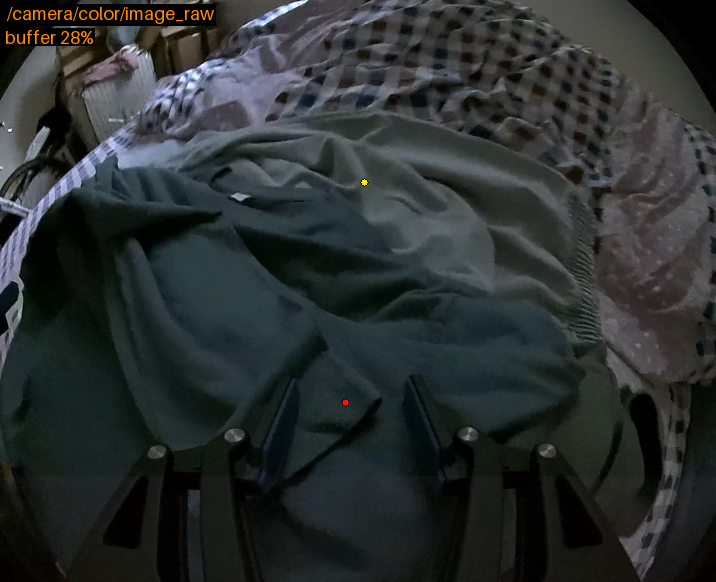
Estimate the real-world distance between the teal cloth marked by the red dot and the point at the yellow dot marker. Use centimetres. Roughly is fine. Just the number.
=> 22
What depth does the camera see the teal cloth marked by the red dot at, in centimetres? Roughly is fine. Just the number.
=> 11
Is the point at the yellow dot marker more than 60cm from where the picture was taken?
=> No.
